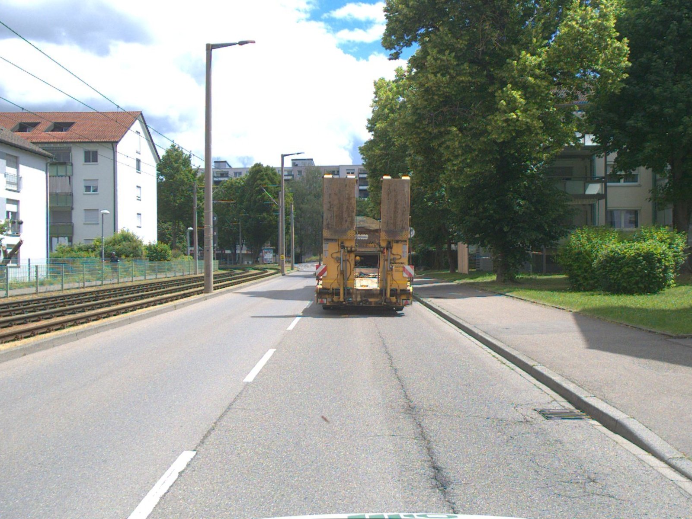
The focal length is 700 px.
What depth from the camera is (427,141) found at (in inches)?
1290

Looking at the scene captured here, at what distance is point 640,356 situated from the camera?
382 inches

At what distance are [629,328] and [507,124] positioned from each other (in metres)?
16.9

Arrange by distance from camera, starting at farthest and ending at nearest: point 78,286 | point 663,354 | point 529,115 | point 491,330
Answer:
point 78,286
point 529,115
point 491,330
point 663,354

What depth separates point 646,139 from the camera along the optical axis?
1190 inches

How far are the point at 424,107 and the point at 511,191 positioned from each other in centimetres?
513

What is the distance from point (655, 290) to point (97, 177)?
187ft

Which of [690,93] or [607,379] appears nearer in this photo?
[607,379]

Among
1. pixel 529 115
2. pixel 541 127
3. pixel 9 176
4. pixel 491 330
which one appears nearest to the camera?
pixel 491 330

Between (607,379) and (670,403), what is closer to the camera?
(670,403)

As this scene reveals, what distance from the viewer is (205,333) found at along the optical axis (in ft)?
45.9

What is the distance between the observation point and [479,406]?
726 cm

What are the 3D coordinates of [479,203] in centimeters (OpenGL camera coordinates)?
(571, 227, -2976)

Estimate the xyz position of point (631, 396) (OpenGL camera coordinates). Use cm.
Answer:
(298, -136, -723)

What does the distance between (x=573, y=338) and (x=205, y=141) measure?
19.7 metres

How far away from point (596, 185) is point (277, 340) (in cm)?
3116

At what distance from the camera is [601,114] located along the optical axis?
99.5ft

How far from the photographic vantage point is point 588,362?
9379 mm

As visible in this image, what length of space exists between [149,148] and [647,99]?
5917cm

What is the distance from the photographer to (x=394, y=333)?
14.1m

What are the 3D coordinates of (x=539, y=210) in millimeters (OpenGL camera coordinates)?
(8197, 1972, -29279)

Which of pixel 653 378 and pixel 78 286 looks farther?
pixel 78 286

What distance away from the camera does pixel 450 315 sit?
17.2m
